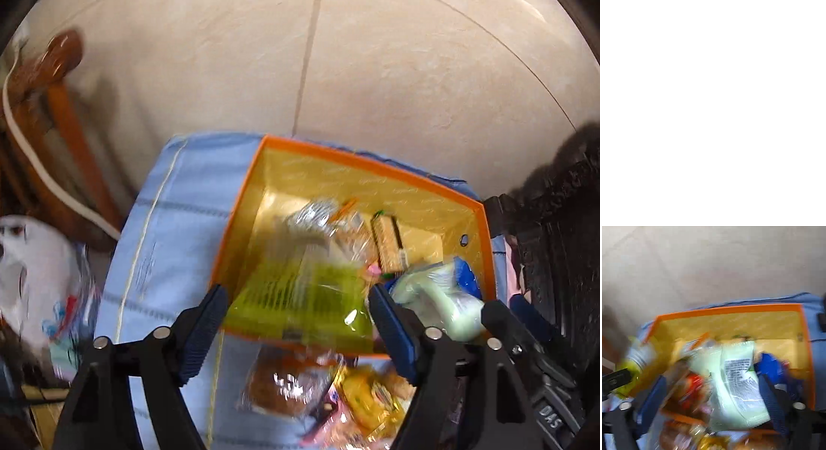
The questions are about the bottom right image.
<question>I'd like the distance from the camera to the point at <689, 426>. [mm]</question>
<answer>258 millimetres</answer>
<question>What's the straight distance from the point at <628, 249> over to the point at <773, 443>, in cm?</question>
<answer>52.1 centimetres</answer>
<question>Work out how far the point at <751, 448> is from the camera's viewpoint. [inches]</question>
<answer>6.9 inches</answer>
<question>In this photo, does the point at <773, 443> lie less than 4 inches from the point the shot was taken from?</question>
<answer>no</answer>
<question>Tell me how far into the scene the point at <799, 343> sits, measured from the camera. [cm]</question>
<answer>26.2 centimetres</answer>
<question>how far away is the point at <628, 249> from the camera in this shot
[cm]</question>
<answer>29.1 centimetres</answer>
